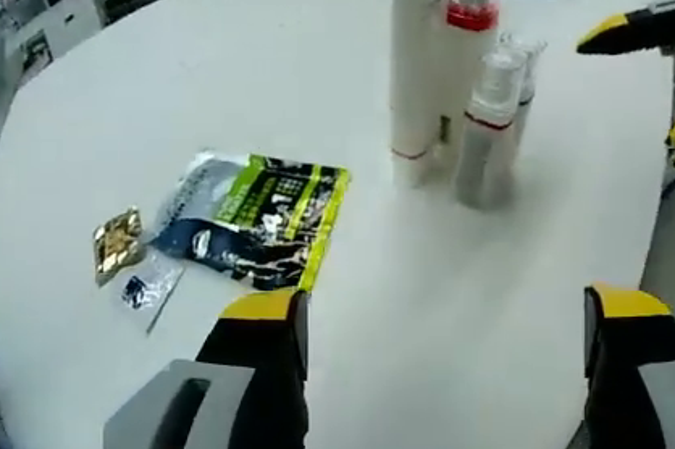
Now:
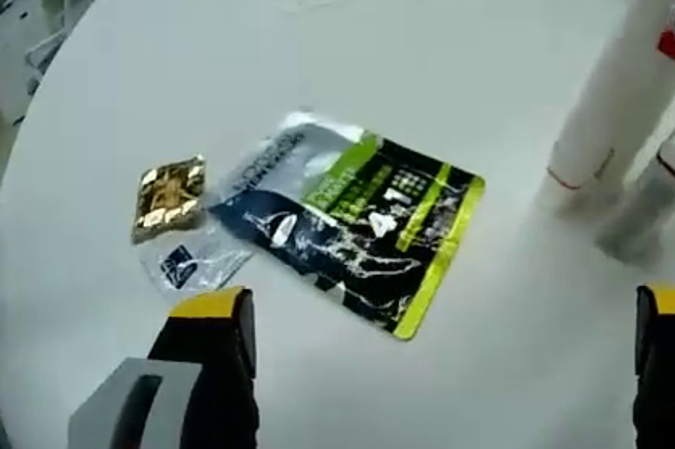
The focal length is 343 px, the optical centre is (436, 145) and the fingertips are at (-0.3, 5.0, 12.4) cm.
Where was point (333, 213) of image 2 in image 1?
[236, 222]
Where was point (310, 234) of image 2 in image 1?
[222, 242]
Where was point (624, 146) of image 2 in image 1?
[452, 111]
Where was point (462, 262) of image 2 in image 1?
[339, 239]
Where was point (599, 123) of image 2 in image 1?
[410, 98]
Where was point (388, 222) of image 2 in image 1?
[276, 219]
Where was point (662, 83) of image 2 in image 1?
[461, 49]
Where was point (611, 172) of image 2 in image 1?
[453, 136]
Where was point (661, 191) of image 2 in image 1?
[478, 140]
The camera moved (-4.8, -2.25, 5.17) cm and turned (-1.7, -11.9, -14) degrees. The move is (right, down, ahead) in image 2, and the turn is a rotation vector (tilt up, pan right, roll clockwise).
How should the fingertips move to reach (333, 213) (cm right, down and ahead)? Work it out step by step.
Match in image 1: (236, 222)
Lens distortion: large, but it has little effect on this depth
With the camera's turn undone = (236, 222) rotated by (1.7, 11.9, 14) degrees = (312, 167)
Shift in y = 167 - 213 = -46 px
Pixels from centre = 167 - 145 = 22 px
Depth = (focal length * move down - pixels from centre * move ahead) / shift = (343 * (-2.25) - 22 * 5.17) / (-46) = (-771.75 - 113.74) / (-46) = -885.49 / (-46) = 19.2 cm
Right of the camera ≈ -6.1 cm
Down from the camera ≈ 4.0 cm
Offset = (right, down, depth) - fingertips = (-6.1, 4.0, 19.2) - (-0.3, 5.0, 12.4) = (-5.8, -1.0, 6.8) cm
Is that point where the fingertips would close? no
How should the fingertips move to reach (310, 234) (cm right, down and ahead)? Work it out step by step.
Match in image 1: (222, 242)
Lens distortion: large, but it has little effect on this depth
With the camera's turn undone = (222, 242) rotated by (1.7, 11.9, 14) degrees = (298, 181)
Shift in y = 181 - 234 = -53 px
Pixels from centre = 181 - 145 = 36 px
Depth = (focal length * move down - pixels from centre * move ahead) / shift = (343 * (-2.25) - 36 * 5.17) / (-53) = (-771.75 - 186.12) / (-53) = -957.87 / (-53) = 18.1 cm
Right of the camera ≈ -7.2 cm
Down from the camera ≈ 5.1 cm
Offset = (right, down, depth) - fingertips = (-7.2, 5.1, 18.1) - (-0.3, 5.0, 12.4) = (-6.9, 0.1, 5.7) cm
Is that point where the fingertips would close? no
